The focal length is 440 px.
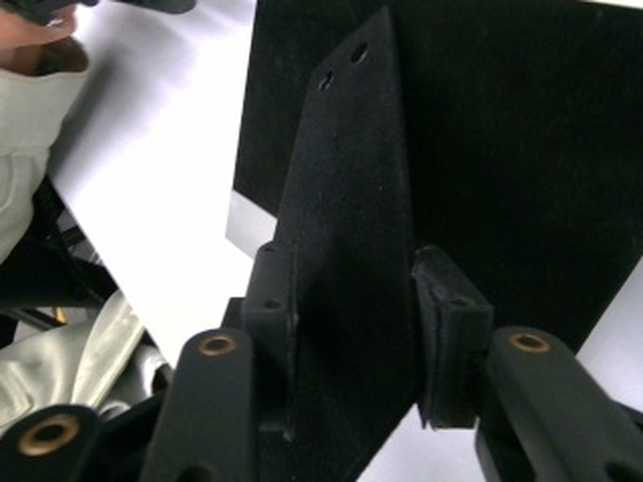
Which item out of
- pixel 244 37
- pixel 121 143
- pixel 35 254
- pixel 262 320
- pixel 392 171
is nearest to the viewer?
pixel 262 320

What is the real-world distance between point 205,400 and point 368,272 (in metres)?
0.044

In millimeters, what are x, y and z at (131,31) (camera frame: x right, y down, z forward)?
(-133, -147, 301)

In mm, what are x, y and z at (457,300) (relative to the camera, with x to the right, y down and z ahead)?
(22, 10, 73)

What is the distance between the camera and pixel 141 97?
0.286 m

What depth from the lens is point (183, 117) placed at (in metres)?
0.260

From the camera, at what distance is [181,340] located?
243 millimetres

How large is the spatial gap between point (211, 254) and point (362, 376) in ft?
0.553

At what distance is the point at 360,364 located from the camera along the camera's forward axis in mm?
85

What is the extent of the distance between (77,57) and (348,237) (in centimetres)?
29.5

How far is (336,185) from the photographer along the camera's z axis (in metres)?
0.117

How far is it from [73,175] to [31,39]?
4.40 inches

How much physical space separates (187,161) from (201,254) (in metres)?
0.057

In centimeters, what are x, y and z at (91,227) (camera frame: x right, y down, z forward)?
(-16.3, -0.9, 30.5)

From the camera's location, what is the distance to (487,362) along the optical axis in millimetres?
68

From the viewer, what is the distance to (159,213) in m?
0.264

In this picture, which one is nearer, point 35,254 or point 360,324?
point 360,324

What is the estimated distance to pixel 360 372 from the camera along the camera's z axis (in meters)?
0.084

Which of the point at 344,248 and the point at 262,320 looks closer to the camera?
the point at 262,320

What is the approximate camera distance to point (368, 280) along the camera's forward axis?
90 millimetres

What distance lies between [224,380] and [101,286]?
1.563 ft

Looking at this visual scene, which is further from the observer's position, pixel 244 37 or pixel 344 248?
pixel 244 37

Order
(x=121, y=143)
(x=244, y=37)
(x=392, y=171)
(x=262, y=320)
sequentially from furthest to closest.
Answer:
1. (x=121, y=143)
2. (x=244, y=37)
3. (x=392, y=171)
4. (x=262, y=320)
